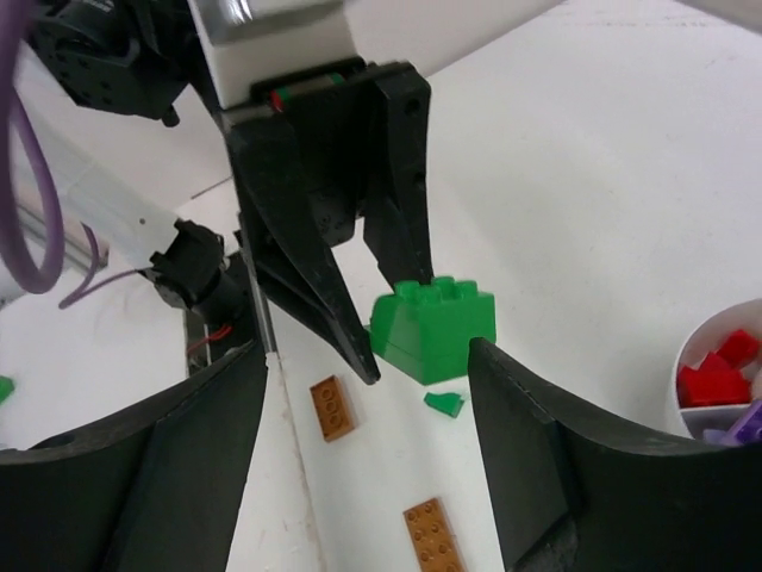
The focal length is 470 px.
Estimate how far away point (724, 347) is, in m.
0.335
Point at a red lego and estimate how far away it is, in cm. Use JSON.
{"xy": [739, 350], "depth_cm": 32.8}
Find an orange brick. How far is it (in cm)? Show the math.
Pixel: (335, 416)
Edge pixels: (317, 413), (346, 404)
Apparent span = √((346 - 317)² + (413 - 404)²) = 30 px
True span ≈ 3.2 cm
Distance = focal length · true span / apparent span = 470 · 3.2 / 30 = 50.1 cm
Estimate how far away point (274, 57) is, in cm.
17.3
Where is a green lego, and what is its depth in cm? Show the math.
Pixel: (424, 327)
Edge pixels: (428, 286), (440, 380)
Apparent span = √((440 - 428)² + (380 - 286)²) = 95 px
True span ≈ 3.5 cm
Distance = focal length · true span / apparent span = 470 · 3.5 / 95 = 17.3 cm
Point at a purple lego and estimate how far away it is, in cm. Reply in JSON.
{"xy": [744, 431], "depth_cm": 25.2}
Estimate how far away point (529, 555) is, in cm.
9.0
